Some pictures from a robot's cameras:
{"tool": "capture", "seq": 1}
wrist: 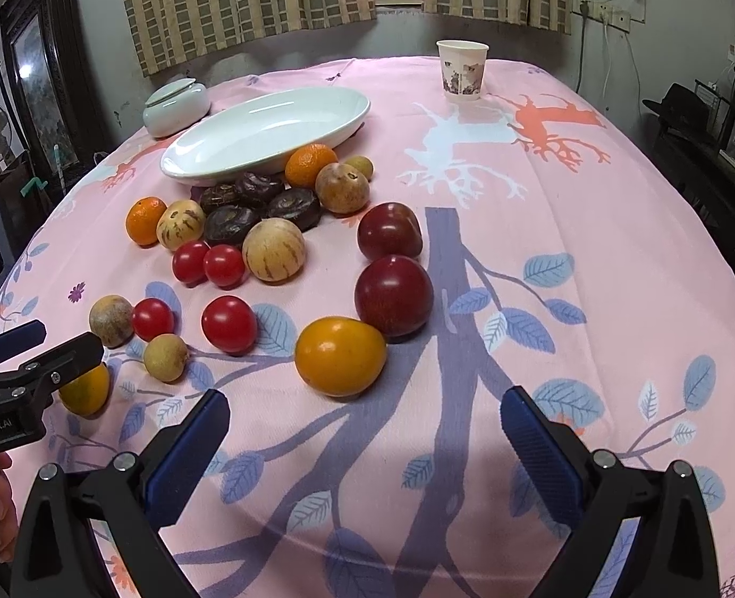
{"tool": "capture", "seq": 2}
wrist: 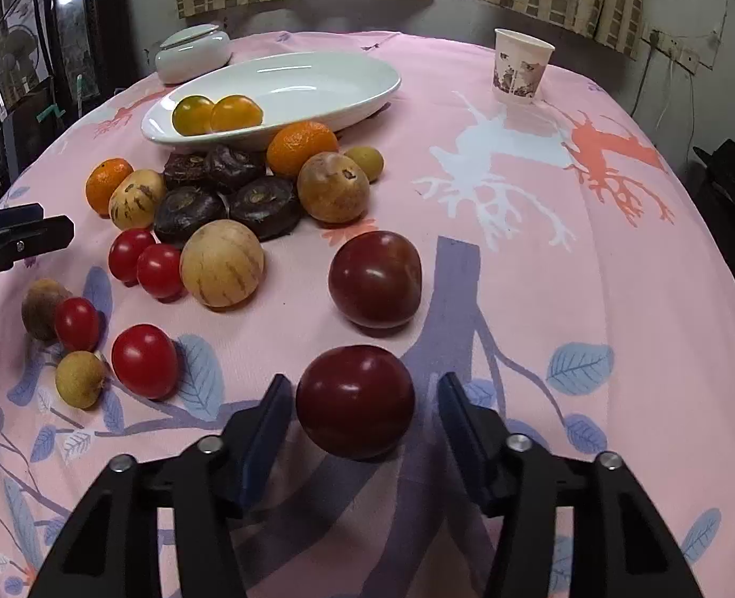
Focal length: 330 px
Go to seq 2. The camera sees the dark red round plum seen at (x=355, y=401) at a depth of 9.3 cm.
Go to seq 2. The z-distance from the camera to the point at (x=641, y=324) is 13.7 cm.
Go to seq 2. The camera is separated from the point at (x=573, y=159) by 22.4 cm.
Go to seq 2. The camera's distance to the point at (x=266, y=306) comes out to 15.1 cm.
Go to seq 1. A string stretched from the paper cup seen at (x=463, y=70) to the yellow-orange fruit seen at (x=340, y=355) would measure 41.4 cm.
